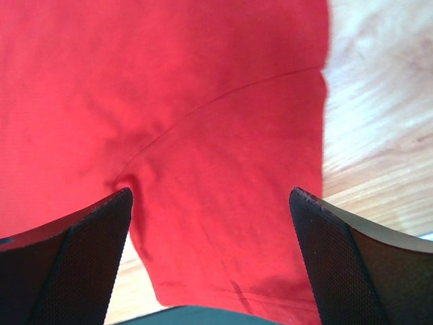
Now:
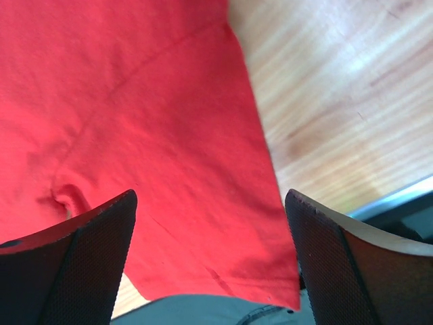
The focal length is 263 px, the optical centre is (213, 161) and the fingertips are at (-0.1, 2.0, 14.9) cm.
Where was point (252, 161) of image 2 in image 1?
[306, 185]
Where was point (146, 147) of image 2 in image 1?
[217, 154]
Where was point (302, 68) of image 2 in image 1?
[368, 116]
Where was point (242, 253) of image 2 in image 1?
[270, 271]
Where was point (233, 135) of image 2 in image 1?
[297, 159]
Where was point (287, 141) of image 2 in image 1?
[340, 173]
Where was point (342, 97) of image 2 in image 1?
[394, 145]
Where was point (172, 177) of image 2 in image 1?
[231, 185]
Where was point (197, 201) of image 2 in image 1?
[245, 212]
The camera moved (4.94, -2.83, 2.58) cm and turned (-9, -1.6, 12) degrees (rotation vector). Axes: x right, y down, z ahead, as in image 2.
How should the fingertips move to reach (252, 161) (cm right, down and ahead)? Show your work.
Match in image 1: (306, 185)
Lens distortion: small
Without the rotation = (306, 185) rotated by (9, 1.6, -12) degrees = (313, 123)
Parallax in x = 313 - 252 = 61 px
Pixels from centre = 313 - 213 = 100 px
Depth = (focal length * move right - pixels from centre * move ahead) / parallax = (263 * 4.94 - 100 * 2.58) / 61 = (1299.22 - 258) / 61 = 1041.22 / 61 = 17.1 cm
Right of the camera = (x - centre x) * depth / focal length = (252 - 213) * 17.1 / 263 = 2.5 cm
Down from the camera = (y - centre y) * depth / focal length = (161 - 161) * 17.1 / 263 = 0.0 cm
Offset = (right, down, depth) - fingertips = (2.5, 0.0, 17.1) - (-0.1, 2.0, 14.9) = (2.6, -2.0, 2.2) cm
If I closed now, would that point be between the fingertips? no
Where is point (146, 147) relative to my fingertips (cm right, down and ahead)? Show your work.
Match in image 1: (217, 154)
Lens distortion: small
Without the rotation = (217, 154) rotated by (9, 1.6, -12) degrees = (219, 111)
Parallax in x = 219 - 146 = 73 px
Pixels from centre = 219 - 213 = 6 px
Depth = (focal length * move right - pixels from centre * move ahead) / parallax = (263 * 4.94 - 6 * 2.58) / 73 = (1299.22 - 15.48) / 73 = 1283.74 / 73 = 17.6 cm
Right of the camera = (x - centre x) * depth / focal length = (146 - 213) * 17.6 / 263 = -4.5 cm
Down from the camera = (y - centre y) * depth / focal length = (147 - 161) * 17.6 / 263 = -0.9 cm
Offset = (right, down, depth) - fingertips = (-4.5, -0.9, 17.6) - (-0.1, 2.0, 14.9) = (-4.4, -2.9, 2.7) cm
If I closed now, would that point be between the fingertips? no
